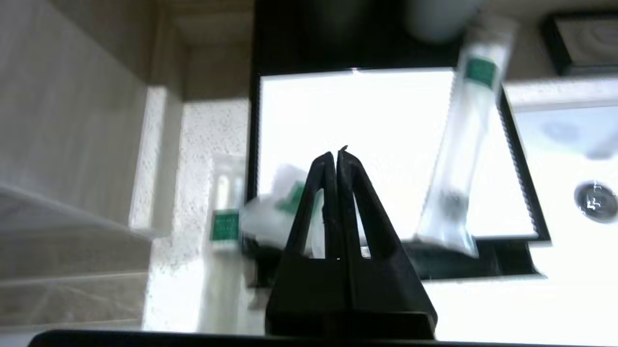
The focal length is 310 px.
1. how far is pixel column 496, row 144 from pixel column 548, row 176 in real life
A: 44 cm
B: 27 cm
B
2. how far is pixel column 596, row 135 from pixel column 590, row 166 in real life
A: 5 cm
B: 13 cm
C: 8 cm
C
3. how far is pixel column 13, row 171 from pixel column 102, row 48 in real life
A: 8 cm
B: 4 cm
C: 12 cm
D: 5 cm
C
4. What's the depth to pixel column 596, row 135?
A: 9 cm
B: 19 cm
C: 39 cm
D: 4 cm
C
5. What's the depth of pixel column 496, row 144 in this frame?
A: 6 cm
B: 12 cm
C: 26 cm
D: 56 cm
C
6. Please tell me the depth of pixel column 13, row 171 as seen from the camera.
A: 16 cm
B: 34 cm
A
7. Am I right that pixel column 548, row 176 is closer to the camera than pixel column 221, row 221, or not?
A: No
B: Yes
A
